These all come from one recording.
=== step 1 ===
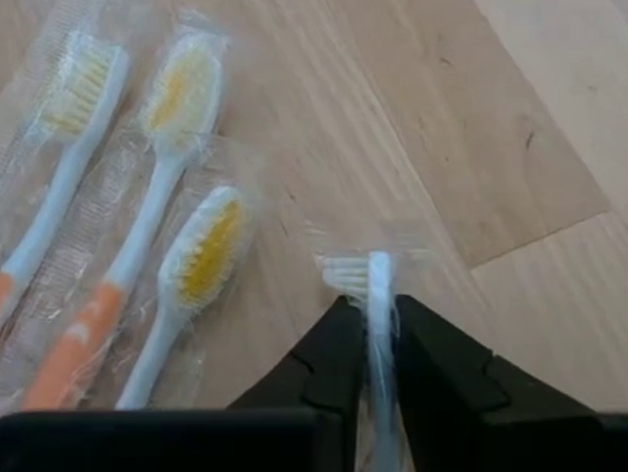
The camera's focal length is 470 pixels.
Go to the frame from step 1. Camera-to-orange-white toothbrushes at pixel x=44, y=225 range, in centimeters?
about 11.7 centimetres
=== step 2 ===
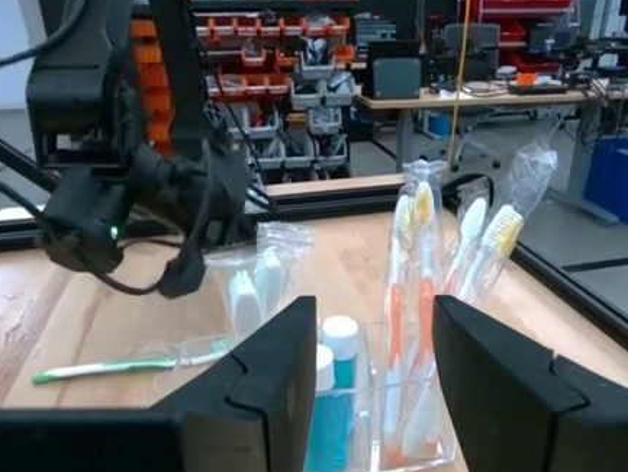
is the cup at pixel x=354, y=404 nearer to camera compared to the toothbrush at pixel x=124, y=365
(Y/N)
Y
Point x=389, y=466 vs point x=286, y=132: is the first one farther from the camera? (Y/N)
N
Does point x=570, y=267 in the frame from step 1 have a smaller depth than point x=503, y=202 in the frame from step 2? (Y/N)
Y
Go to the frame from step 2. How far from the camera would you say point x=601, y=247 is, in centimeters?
about 248.0 centimetres
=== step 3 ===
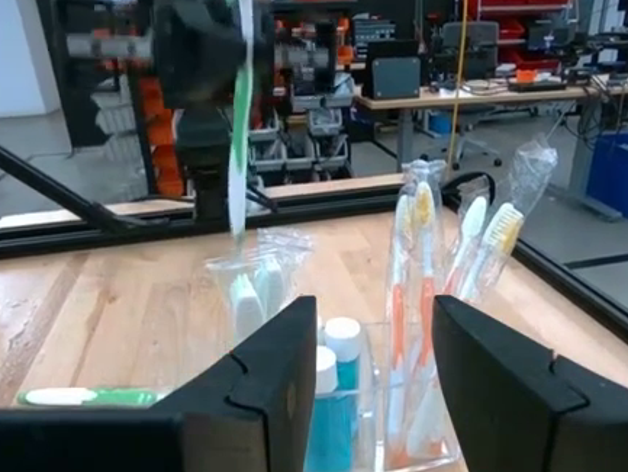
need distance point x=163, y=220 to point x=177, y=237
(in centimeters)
about 3.5 centimetres
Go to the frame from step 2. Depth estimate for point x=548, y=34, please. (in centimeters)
about 422.9 centimetres
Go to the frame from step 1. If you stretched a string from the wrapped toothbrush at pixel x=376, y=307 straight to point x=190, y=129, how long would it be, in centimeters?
about 6.7 centimetres
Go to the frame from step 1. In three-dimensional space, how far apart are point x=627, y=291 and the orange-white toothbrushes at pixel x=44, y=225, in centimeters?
about 14.9 centimetres
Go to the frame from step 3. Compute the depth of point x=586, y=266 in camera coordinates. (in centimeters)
about 224.5 centimetres
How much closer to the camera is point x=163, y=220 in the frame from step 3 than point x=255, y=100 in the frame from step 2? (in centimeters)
164.1 centimetres
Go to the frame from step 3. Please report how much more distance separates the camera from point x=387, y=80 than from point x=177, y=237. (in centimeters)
about 160.3 centimetres
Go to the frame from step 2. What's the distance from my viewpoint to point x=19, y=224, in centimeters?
about 68.7 centimetres
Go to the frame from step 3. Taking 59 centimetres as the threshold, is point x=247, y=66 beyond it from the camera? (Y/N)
N
